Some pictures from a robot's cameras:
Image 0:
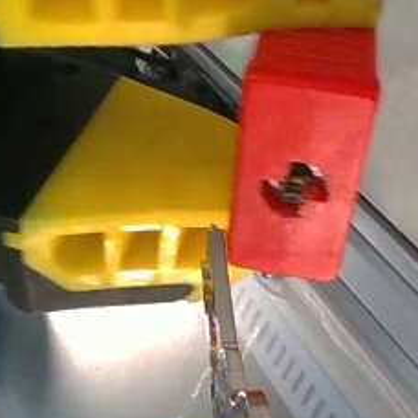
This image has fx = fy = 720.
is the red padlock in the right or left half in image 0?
Right.

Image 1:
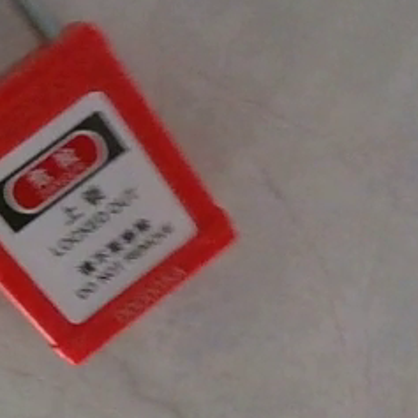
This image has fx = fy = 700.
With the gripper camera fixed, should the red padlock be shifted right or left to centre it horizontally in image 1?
Right.

